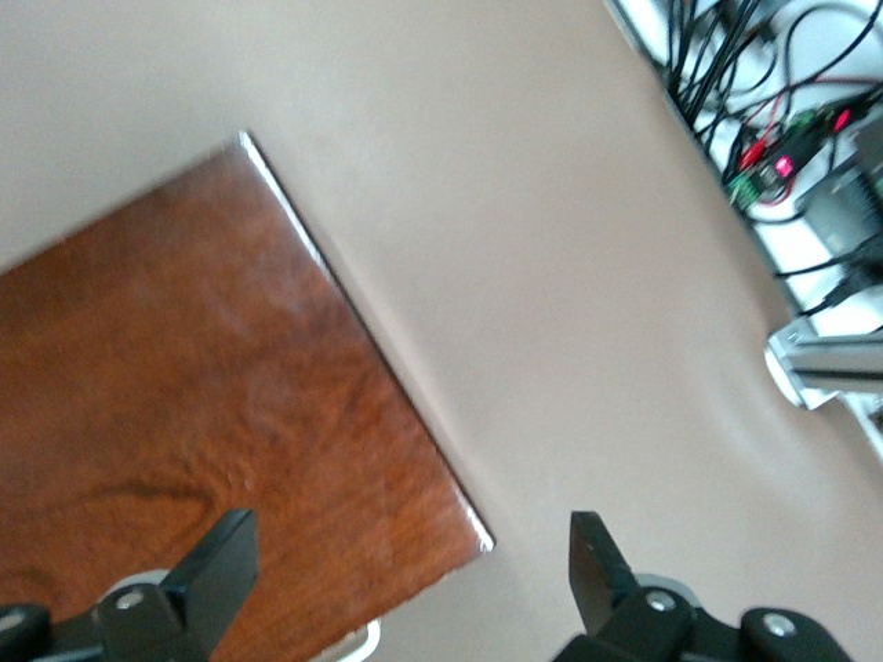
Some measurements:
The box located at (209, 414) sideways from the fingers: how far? 11.2 cm to the left
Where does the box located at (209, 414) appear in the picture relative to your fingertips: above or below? above
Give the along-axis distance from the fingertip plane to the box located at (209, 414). 11.2 cm
